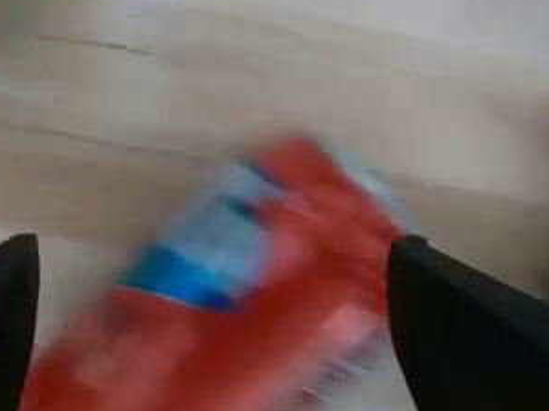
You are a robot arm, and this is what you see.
The front-to-back separation from the spot at (432, 296) back to the spot at (362, 243) is 8.1 centimetres.
Looking through the camera, the spot at (305, 114) is about 17.7 centimetres away.
The range from the camera to the spot at (19, 74) is 16.7 centimetres.
The vector from the spot at (362, 243) to the spot at (19, 74) has a length of 11.3 centimetres.
